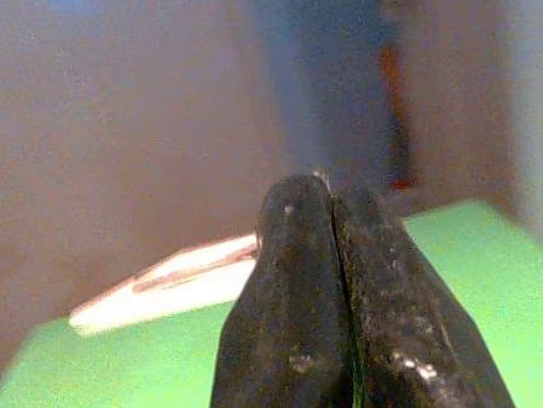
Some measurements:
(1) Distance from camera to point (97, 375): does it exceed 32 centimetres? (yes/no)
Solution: yes
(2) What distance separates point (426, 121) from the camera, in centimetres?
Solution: The camera's distance to point (426, 121) comes out to 93.2 centimetres.
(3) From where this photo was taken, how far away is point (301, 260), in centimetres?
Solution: In this image, the depth of point (301, 260) is roughly 7.0 centimetres.
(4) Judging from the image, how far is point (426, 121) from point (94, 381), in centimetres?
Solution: The actual distance between point (426, 121) and point (94, 381) is close to 71.3 centimetres.
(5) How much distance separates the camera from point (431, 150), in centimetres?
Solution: The photo places point (431, 150) at a depth of 94.9 centimetres.
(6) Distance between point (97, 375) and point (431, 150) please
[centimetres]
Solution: The vector from point (97, 375) to point (431, 150) has a length of 70.4 centimetres.
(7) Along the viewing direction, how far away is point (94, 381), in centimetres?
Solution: In this image, the depth of point (94, 381) is roughly 51.3 centimetres.
